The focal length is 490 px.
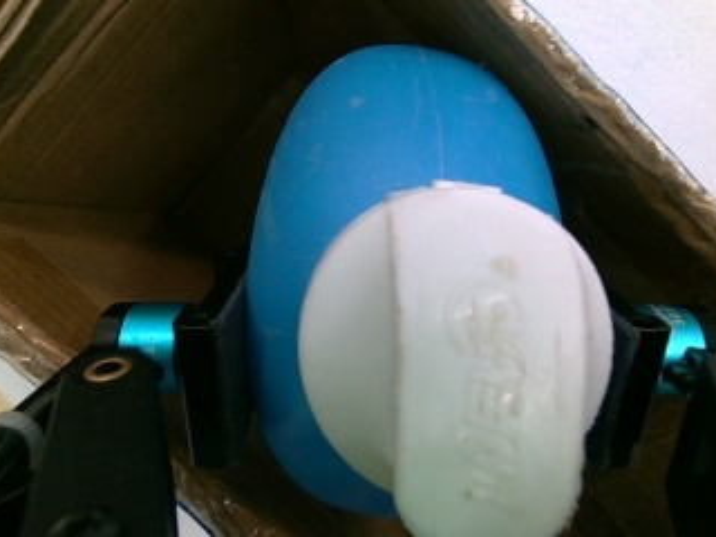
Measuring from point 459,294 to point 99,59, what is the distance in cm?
9.0

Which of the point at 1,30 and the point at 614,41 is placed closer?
the point at 1,30

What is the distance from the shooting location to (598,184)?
0.085 metres

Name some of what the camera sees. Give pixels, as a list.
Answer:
- blue bottle [385,211]

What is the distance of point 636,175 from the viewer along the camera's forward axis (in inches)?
3.18

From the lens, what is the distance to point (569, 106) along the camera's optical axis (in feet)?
0.264

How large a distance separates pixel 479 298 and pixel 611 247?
0.068m

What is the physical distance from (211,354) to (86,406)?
19mm

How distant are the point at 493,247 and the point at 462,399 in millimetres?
19

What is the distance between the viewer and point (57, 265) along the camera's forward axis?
0.106m

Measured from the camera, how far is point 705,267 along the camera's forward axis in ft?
0.284

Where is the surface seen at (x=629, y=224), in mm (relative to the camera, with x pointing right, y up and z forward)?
(54, 9, 97)

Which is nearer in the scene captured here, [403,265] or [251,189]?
[403,265]

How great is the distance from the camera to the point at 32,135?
0.099m

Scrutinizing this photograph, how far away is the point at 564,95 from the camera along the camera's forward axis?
0.079m

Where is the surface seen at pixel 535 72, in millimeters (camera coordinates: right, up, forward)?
(29, 32, 80)

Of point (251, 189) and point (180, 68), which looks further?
point (251, 189)

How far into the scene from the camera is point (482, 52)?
7.4cm
